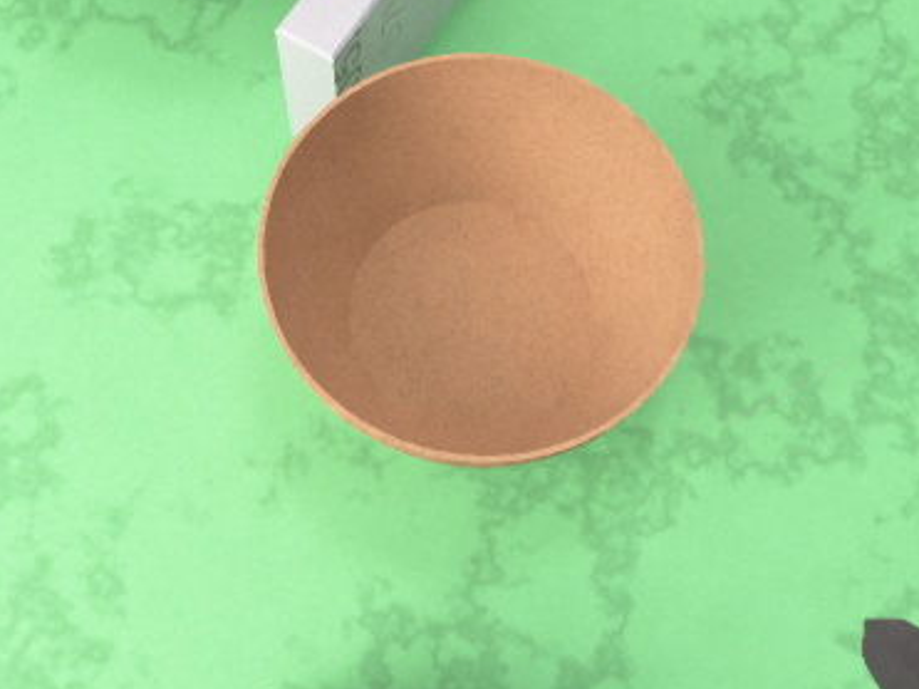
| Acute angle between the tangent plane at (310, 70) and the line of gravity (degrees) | 0 |
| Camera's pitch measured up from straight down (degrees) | 20 |
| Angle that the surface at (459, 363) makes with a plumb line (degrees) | 90 |
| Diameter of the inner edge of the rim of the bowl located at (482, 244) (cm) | 8.6 |
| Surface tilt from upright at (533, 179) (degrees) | 32 |
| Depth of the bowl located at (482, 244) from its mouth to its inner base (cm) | 3.6 |
